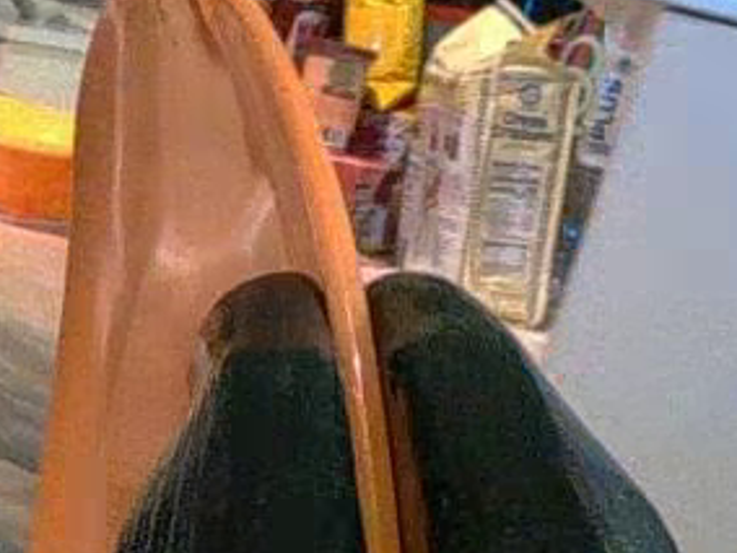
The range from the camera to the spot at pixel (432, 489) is 6.7 cm.
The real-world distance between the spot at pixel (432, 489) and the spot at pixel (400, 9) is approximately 83.2 cm.
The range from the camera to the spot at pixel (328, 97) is 76.3 cm.
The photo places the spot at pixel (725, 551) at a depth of 37.5 cm.
